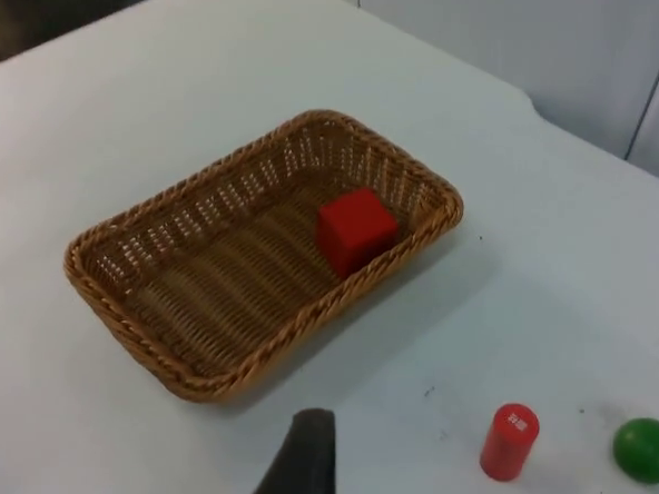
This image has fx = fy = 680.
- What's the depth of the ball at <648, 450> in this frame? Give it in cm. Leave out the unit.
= 45
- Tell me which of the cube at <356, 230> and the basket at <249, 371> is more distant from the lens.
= cube
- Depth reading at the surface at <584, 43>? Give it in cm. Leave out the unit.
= 69
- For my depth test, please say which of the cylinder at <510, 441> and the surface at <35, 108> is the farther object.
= surface at <35, 108>
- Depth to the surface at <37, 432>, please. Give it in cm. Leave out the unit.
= 49
